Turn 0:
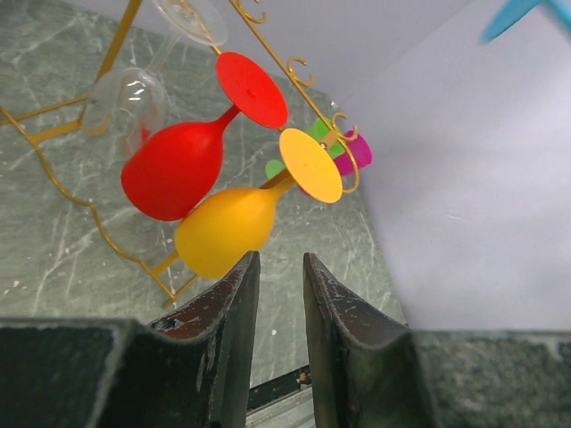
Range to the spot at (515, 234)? 747 millimetres
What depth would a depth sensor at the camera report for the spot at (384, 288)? 883 millimetres
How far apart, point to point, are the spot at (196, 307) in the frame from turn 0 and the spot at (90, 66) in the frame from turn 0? 651 millimetres
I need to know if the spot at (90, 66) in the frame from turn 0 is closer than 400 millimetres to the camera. no
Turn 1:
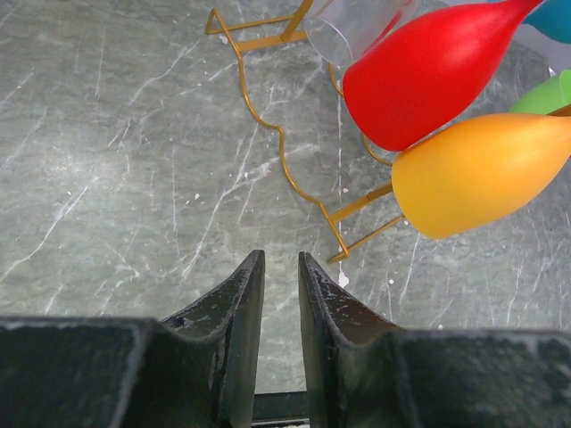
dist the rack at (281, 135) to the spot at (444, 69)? 259 millimetres
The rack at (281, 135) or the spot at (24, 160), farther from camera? the rack at (281, 135)
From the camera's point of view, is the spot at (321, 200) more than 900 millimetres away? no
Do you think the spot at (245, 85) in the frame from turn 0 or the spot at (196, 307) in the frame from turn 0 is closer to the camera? the spot at (196, 307) in the frame from turn 0
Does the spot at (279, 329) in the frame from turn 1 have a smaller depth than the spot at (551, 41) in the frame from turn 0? yes
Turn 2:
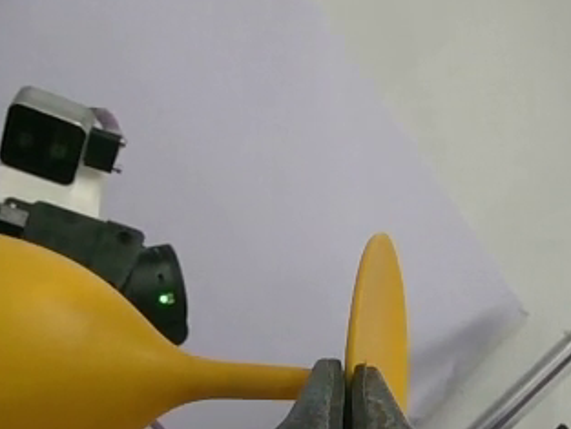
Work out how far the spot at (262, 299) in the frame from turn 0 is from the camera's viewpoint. 629 millimetres
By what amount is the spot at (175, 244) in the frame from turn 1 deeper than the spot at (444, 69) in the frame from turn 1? 152 millimetres
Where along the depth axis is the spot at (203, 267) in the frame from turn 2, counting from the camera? 866 millimetres
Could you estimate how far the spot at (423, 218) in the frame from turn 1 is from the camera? 265 millimetres
